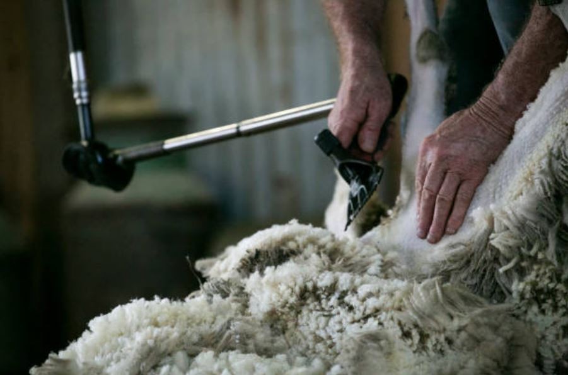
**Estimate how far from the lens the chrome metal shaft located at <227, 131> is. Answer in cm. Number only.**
155.6

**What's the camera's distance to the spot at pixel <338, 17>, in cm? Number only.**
142.9

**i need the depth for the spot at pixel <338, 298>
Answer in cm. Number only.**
107.2

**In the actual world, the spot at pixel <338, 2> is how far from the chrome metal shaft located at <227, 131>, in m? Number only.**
0.249

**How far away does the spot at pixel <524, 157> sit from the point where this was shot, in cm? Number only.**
111.5

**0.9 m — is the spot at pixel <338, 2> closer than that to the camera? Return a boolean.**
False

